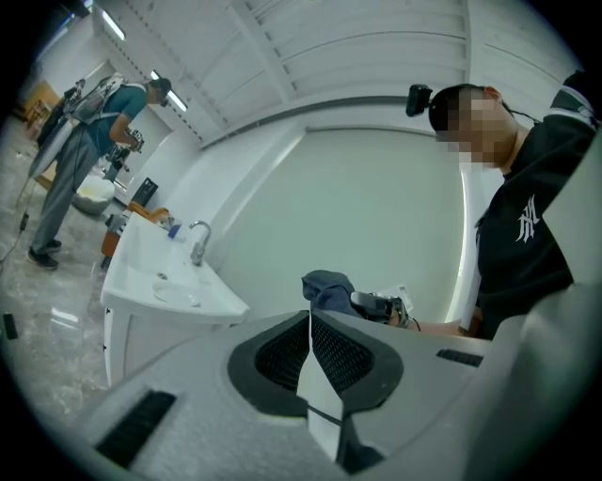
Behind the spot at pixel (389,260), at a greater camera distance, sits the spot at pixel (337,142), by 601 millimetres.
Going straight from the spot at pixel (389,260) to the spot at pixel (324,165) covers 943 millimetres.
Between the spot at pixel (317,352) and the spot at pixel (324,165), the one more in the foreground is the spot at pixel (317,352).
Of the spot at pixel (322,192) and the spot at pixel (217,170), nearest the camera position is the spot at pixel (322,192).
